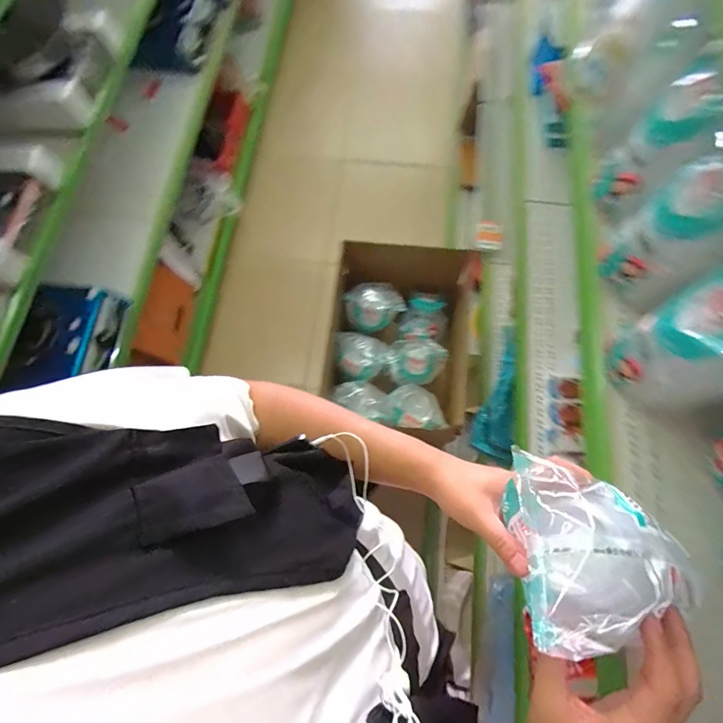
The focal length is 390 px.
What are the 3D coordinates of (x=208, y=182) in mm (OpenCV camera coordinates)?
(-759, -888, 1919)

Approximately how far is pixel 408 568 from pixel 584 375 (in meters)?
0.36

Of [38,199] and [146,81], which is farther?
[146,81]

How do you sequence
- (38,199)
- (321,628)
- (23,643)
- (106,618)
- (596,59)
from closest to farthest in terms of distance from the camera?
(23,643), (106,618), (321,628), (596,59), (38,199)

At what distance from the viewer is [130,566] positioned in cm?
19.8

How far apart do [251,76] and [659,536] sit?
291.3cm

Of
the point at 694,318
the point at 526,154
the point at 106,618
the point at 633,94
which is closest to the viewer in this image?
the point at 106,618

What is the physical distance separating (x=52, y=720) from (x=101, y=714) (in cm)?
1.7

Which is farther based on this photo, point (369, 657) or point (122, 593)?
point (369, 657)

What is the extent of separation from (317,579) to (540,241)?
0.97 metres

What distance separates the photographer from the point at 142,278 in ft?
4.87

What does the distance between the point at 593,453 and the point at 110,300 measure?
50.21 inches

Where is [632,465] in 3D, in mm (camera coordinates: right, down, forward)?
(345, 133, 493)

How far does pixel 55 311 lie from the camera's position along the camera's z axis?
1120 mm

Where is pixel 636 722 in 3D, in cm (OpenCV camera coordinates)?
(19.3, 25.3, 27.2)

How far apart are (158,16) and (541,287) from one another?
1.72 meters

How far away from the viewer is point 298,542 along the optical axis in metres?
0.28

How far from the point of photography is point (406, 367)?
0.93m

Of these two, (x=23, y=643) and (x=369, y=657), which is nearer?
(x=23, y=643)

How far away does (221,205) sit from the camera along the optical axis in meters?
2.01

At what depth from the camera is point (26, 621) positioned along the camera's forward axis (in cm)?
16.0

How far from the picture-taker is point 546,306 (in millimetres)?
890

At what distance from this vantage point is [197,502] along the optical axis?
231 mm
